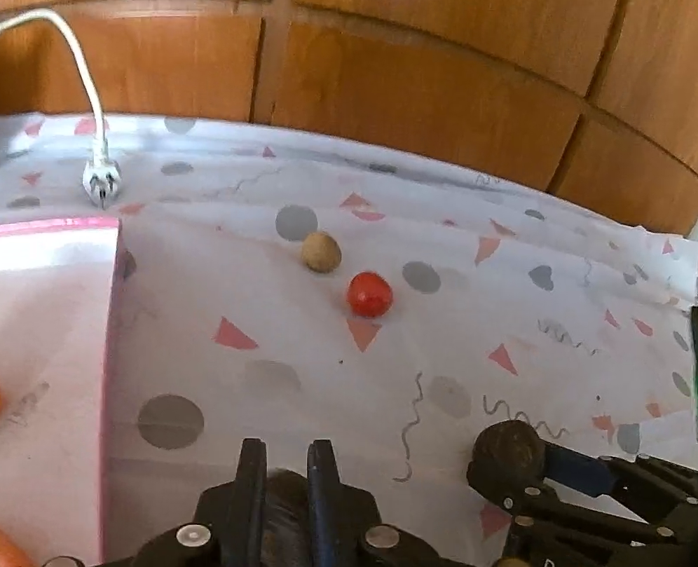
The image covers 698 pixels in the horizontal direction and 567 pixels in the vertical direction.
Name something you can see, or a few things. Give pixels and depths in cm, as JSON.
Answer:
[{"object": "carrot", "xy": [3, 554], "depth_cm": 9.0}, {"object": "dark brown round fruit", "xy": [287, 544], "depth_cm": 10.7}, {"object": "pink-rimmed tray", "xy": [59, 382], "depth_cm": 16.4}]

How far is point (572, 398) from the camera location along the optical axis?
0.881 ft

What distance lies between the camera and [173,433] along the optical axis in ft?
0.549

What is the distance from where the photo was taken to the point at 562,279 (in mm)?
387

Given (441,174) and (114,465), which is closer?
(114,465)

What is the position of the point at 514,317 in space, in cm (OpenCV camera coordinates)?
(13.0, 2.3, 32.1)

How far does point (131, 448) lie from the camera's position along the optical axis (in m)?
0.155

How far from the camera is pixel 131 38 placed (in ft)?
1.101

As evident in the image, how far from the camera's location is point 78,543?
0.114m

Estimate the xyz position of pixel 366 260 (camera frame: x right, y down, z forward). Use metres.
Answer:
(0.013, -0.017, 0.315)

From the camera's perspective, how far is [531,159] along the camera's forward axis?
0.495m

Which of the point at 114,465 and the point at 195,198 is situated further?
the point at 195,198

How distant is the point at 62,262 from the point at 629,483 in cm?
33.9

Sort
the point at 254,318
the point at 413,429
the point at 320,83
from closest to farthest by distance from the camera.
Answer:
the point at 413,429 < the point at 254,318 < the point at 320,83

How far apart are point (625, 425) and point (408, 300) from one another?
0.640 feet

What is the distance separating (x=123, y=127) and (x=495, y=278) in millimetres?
365

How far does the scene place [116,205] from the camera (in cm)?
29.1

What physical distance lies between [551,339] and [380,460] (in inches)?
7.76
